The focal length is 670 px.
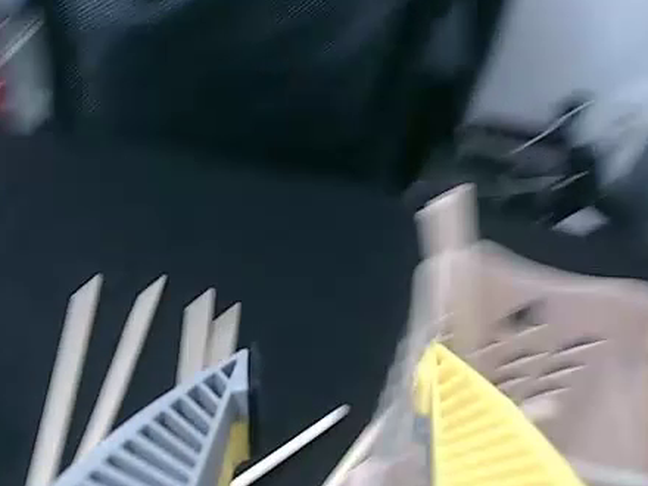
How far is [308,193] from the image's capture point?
48.6cm

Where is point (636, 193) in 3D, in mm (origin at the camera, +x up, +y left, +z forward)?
(111, -701, 1540)

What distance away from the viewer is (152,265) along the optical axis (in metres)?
0.410

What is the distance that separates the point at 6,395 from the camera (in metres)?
0.332

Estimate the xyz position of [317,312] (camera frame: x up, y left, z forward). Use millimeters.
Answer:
(-43, 4, 407)

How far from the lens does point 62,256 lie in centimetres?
40.2

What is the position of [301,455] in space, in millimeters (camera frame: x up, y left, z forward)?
(-107, 12, 338)

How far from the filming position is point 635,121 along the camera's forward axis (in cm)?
156.9

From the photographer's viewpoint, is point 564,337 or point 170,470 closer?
point 170,470

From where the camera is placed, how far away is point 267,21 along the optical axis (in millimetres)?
659

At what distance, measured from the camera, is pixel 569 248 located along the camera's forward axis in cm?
49.4

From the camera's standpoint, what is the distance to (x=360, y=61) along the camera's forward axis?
0.714 metres

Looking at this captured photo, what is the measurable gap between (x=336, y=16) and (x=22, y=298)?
43.4 cm

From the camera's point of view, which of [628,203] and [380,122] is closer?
[380,122]

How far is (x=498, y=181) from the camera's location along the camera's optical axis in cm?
179.3

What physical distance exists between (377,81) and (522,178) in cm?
117.0

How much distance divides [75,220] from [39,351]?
0.340ft

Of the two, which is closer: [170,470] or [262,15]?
[170,470]

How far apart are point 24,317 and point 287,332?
0.148m

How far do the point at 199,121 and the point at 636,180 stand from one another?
3.858ft

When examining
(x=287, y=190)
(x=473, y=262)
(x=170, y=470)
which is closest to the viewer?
(x=170, y=470)

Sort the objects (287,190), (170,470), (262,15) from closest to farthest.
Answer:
(170,470), (287,190), (262,15)

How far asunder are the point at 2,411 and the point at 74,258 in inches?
4.23
